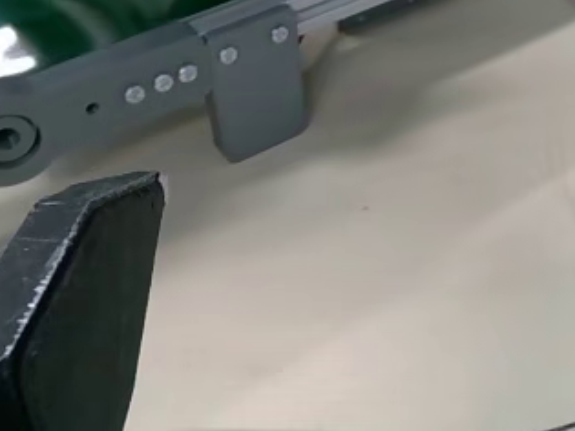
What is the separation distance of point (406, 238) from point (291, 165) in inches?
2.54

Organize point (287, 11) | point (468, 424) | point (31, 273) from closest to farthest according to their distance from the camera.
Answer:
point (31, 273) → point (468, 424) → point (287, 11)

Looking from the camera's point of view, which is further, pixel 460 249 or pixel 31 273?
pixel 460 249

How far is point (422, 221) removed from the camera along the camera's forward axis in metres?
0.291

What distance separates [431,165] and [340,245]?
60mm

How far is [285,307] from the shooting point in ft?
0.881

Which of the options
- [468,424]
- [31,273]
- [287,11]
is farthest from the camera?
[287,11]

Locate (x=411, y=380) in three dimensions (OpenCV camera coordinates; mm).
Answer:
(42, 55, 243)

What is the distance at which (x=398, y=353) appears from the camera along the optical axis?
0.251 metres

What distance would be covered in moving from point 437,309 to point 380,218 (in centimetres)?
4.9

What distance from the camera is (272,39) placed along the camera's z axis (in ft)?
0.957

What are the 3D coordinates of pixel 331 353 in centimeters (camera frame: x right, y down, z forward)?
(1.6, 4.8, 25.4)

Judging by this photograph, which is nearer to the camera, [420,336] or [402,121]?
[420,336]

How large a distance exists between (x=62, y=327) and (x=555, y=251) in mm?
241

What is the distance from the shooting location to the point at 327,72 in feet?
1.185

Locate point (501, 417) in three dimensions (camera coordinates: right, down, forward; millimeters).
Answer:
(68, 64, 230)

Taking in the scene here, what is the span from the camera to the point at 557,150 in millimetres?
311

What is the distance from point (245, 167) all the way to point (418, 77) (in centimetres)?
10.1

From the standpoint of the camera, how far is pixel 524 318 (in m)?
0.254

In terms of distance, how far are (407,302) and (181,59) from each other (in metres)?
0.125

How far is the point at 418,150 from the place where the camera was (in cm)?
31.9

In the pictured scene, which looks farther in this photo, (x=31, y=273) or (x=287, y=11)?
(x=287, y=11)

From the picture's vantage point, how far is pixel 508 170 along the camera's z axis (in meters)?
0.306
